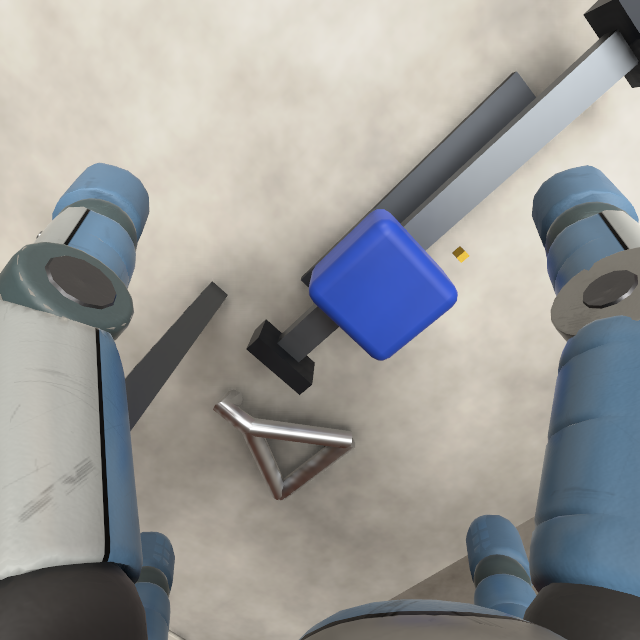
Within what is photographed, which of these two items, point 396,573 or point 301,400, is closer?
point 301,400

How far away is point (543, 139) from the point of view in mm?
231

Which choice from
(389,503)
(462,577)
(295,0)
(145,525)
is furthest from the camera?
(462,577)

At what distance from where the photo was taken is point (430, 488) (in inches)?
15.86

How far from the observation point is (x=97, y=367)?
66 mm

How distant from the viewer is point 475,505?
1.340ft

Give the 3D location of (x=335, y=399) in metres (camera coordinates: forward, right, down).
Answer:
(0.369, 0.013, 0.068)

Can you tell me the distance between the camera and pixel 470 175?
0.240 m

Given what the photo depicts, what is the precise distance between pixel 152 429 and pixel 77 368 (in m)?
0.361

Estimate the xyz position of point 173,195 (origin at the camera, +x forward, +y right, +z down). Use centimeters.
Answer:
(30.7, -10.5, -8.9)

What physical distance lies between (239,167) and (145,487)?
1.042 ft

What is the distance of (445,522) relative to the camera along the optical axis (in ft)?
1.375

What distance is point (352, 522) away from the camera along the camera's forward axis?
425mm

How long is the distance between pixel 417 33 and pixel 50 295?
0.277 m

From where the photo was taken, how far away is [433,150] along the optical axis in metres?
0.283

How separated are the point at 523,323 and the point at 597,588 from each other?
317mm

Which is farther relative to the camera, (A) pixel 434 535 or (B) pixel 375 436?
(A) pixel 434 535

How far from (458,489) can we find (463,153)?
296mm

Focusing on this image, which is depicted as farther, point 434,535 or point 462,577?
point 462,577

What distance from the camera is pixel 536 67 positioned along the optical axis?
0.872 feet

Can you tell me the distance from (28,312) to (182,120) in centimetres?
26.2

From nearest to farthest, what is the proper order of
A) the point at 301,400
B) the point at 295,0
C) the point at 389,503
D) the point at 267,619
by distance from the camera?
the point at 295,0, the point at 301,400, the point at 389,503, the point at 267,619

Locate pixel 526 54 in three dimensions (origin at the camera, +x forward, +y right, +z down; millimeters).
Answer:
(263, 127, -163)
